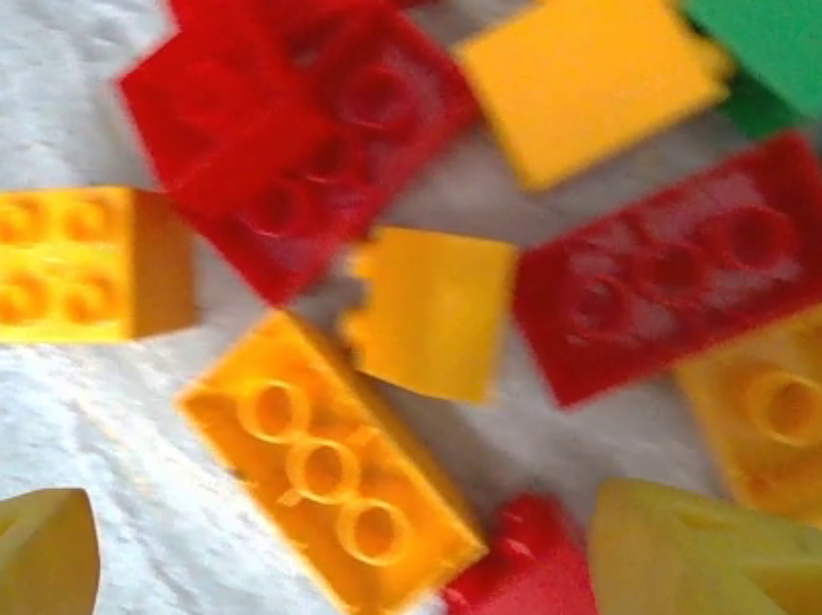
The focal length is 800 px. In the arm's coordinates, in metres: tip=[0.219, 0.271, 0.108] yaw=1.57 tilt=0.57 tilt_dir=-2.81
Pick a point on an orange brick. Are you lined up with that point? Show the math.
Orange brick: pixel (330, 466)
Spot straight below the gripper: (425, 411)
Gap right in the picture ≈ -0.019 m
Gap up in the picture ≈ -0.009 m
Picture right, in the arm's axes = (cos(yaw), sin(yaw)) = (cos(1.57), sin(1.57)) = (0.001, 1.000)
Picture up, in the arm's axes = (-sin(yaw), cos(yaw)) = (-1.000, 0.001)
Move = gap right * picture right + gap up * picture up = -0.019 * (0.001, 1.000) + (-0.009) * (-1.000, 0.001) = (0.009, -0.019) m
New position = tip + move = (0.219, 0.271) + (0.009, -0.019) = (0.228, 0.252) m
Length of the move = sqrt(0.009^2 + (-0.019)^2) = 0.021 m
Lined up (within 0.02 m)? 0.021 >= 0.02, so no
